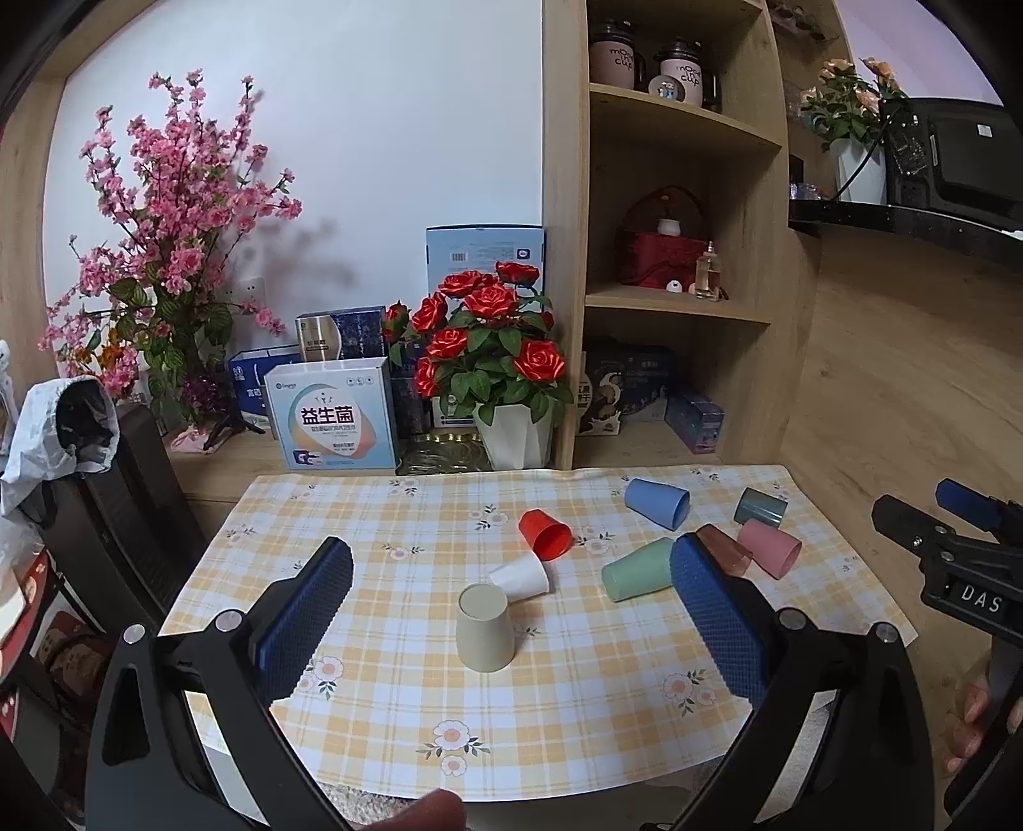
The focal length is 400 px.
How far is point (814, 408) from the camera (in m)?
0.641
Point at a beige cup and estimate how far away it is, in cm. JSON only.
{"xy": [484, 636], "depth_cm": 35.8}
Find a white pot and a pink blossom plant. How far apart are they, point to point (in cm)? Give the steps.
White pot: at (516, 442), depth ≈ 71.5 cm
Pink blossom plant: at (179, 327), depth ≈ 71.3 cm
Gap across the image ≈ 89.3 cm
Depth gap = 71.5 − 71.3 = 0.2 cm
Total distance = √(gap across the image² + depth gap²) = √(89.3² + 0.2²) = 89.3 cm
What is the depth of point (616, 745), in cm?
29.4
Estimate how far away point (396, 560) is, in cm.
54.1
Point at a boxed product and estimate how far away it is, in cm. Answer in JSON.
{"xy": [332, 411], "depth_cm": 73.9}
